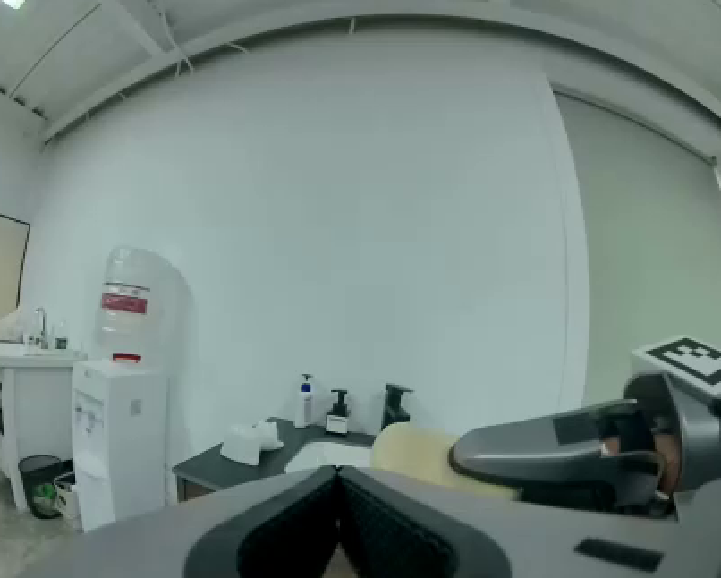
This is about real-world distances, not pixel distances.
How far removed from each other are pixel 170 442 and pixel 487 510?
4.180ft

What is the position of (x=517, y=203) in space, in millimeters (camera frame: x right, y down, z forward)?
(569, -324, 927)

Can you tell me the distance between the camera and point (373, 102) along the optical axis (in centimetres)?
111.3

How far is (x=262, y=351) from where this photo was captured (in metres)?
0.897

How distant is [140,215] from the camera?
1.154 m

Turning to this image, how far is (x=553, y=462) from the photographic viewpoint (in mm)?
96

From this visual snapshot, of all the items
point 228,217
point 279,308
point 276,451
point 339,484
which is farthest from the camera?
point 228,217

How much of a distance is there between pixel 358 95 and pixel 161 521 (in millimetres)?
1441

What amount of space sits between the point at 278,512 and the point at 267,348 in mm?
910

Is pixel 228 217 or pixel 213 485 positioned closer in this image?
pixel 213 485

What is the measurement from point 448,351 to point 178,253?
45.86 inches

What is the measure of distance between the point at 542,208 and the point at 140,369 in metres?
1.614

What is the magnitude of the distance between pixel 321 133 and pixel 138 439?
56.34 inches

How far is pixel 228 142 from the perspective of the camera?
1172mm

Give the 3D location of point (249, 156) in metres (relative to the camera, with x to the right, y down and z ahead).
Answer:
(-0.479, -0.609, 1.124)

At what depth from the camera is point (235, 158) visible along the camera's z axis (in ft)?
3.724

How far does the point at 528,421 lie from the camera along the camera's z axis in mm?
124

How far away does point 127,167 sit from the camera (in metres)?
1.282

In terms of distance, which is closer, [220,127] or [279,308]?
[279,308]

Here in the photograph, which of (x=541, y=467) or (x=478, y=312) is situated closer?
(x=541, y=467)

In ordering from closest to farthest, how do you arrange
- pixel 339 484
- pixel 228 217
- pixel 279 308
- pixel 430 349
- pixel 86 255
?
pixel 339 484
pixel 430 349
pixel 279 308
pixel 228 217
pixel 86 255

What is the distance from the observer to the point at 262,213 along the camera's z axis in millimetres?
1035

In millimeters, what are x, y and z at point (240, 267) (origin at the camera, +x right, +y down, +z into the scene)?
(-458, -93, 989)
